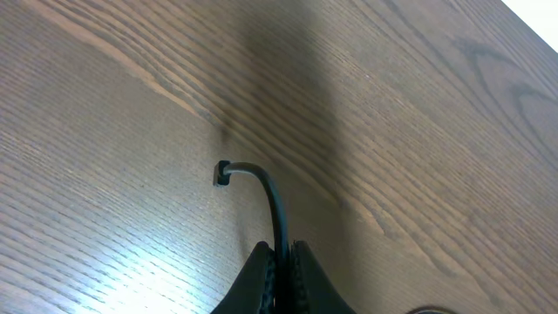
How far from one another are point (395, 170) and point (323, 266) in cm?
12.6

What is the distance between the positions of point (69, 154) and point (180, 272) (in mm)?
128

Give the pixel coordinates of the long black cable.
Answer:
(272, 201)

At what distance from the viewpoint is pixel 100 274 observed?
21.7 centimetres

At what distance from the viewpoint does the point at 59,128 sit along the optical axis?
0.715ft

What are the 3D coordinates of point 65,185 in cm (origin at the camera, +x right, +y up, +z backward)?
(-16.7, -2.1, -21.6)

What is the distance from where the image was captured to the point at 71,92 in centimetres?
22.2

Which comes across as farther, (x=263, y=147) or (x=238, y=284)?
(x=263, y=147)

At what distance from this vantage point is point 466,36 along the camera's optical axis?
1.144ft

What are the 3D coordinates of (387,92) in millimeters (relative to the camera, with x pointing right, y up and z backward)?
(115, 71, -307)

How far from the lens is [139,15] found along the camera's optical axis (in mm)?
242

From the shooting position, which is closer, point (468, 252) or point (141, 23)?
point (141, 23)

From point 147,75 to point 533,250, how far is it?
0.477 m

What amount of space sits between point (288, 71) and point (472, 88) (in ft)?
0.779

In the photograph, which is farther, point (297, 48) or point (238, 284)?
point (297, 48)

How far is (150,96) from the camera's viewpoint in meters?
0.239

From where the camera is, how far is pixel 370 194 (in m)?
0.290

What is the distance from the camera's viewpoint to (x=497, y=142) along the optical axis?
347 millimetres
